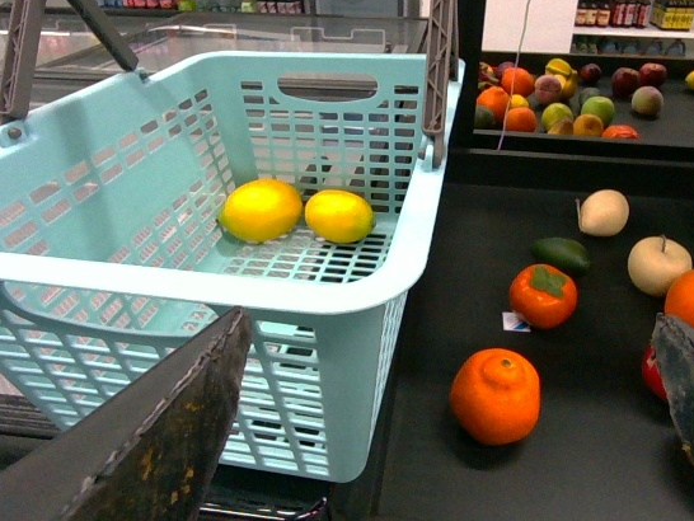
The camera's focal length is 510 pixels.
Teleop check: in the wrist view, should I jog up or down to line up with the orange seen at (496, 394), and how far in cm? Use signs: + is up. -32.1
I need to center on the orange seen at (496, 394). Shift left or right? right
